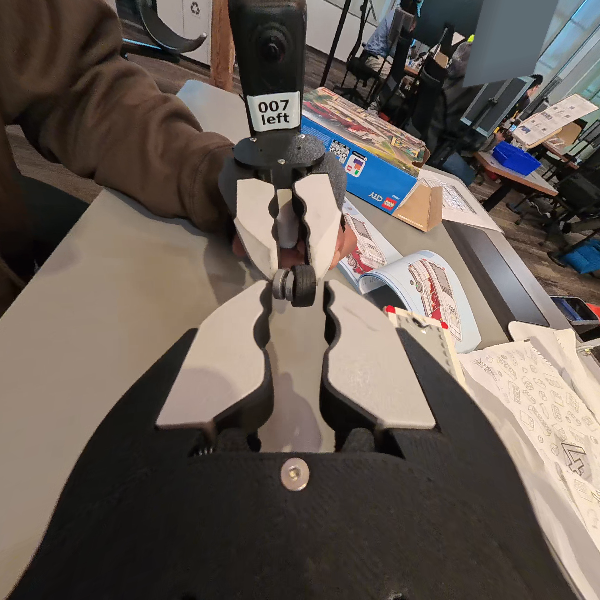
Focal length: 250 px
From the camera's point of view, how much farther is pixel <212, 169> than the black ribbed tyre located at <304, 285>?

0.133 m

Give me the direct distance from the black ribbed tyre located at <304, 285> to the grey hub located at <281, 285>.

0.013 m

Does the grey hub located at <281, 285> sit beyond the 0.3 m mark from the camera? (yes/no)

No

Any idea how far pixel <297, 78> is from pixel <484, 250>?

0.523 m

